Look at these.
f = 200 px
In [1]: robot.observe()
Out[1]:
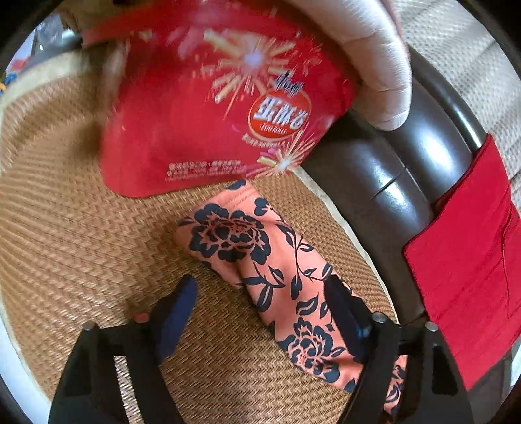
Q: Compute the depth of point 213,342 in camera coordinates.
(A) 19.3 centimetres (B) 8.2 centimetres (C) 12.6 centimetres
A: (C)
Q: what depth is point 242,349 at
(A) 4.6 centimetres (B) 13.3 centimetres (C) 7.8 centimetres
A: (B)
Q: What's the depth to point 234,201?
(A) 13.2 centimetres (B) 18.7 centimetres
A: (B)
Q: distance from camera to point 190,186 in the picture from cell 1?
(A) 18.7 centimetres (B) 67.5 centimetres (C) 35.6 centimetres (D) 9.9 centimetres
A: (A)
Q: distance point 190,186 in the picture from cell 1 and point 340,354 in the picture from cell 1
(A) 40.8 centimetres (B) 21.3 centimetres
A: (B)
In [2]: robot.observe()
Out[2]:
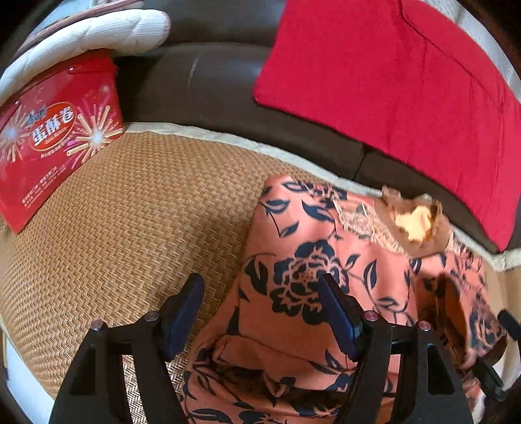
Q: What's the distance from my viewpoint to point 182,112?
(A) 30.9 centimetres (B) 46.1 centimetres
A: (A)
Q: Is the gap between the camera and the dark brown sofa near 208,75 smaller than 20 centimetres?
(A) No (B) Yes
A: (A)
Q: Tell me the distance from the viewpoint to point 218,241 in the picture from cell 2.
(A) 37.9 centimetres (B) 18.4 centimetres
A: (B)
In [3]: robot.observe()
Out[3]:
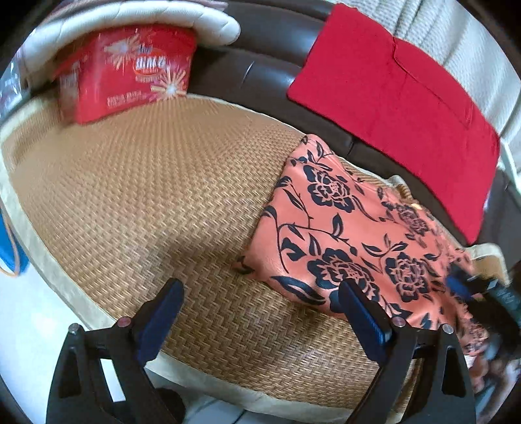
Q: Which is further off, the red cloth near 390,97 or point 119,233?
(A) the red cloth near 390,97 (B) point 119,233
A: (A)
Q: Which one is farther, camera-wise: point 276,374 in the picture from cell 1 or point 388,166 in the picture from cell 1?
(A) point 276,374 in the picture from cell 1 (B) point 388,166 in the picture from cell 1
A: (B)
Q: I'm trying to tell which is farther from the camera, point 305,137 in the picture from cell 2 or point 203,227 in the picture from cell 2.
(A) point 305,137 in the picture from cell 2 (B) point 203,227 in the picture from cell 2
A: (A)
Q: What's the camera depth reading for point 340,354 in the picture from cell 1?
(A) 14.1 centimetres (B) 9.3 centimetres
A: (A)
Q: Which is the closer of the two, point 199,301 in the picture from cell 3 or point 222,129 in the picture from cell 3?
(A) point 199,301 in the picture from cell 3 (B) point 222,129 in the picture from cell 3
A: (A)
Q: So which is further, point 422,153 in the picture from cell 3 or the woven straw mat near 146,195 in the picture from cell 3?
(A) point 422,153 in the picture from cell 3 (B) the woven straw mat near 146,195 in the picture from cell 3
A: (A)
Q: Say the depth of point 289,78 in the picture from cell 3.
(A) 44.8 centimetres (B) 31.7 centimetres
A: (A)
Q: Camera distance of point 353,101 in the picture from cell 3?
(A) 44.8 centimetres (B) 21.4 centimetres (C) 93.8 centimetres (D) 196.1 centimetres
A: (A)
